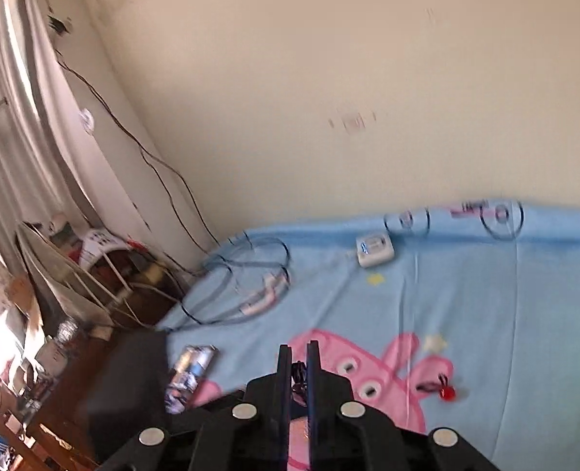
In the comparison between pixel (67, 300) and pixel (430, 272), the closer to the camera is pixel (430, 272).
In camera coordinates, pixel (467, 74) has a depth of 30.1cm.
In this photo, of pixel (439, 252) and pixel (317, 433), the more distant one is pixel (439, 252).
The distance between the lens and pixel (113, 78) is 65.1cm.
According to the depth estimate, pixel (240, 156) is 62.4cm from the camera.
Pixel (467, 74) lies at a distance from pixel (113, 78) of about 83.7cm.
